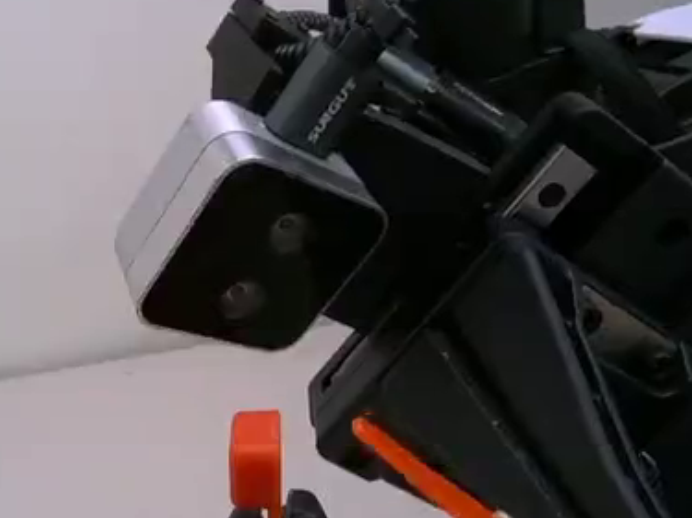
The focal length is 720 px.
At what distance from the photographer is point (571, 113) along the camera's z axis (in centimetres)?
15.7

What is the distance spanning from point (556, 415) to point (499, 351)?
0.018m

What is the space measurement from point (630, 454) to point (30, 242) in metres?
0.837

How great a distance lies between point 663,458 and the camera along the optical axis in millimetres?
150

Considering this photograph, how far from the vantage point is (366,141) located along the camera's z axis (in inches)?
6.02

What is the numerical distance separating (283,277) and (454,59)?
10.6 cm

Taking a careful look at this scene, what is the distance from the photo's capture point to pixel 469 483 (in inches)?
5.40

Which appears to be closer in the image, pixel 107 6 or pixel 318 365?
pixel 107 6

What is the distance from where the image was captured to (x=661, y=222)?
0.533ft

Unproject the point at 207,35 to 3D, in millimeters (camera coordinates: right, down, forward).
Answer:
(-158, -253, 810)

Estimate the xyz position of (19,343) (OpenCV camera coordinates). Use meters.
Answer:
(-0.420, 0.109, 0.886)

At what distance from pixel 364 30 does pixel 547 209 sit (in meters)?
0.059

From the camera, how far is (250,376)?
2.925 ft

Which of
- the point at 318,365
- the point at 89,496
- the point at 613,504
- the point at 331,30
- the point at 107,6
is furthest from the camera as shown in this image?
the point at 318,365

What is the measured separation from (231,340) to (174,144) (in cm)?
4.1

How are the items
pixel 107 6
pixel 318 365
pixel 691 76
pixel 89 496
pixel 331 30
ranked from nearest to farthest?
pixel 331 30, pixel 691 76, pixel 89 496, pixel 107 6, pixel 318 365

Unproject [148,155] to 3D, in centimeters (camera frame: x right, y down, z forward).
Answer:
(-23.6, -12.3, 84.3)

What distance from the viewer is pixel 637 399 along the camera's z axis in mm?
155

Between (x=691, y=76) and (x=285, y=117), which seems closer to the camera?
(x=285, y=117)

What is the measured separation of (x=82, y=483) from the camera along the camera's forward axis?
71.2 cm

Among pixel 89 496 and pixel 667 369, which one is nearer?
pixel 667 369

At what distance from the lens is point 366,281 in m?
0.176

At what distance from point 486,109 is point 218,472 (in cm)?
62.2
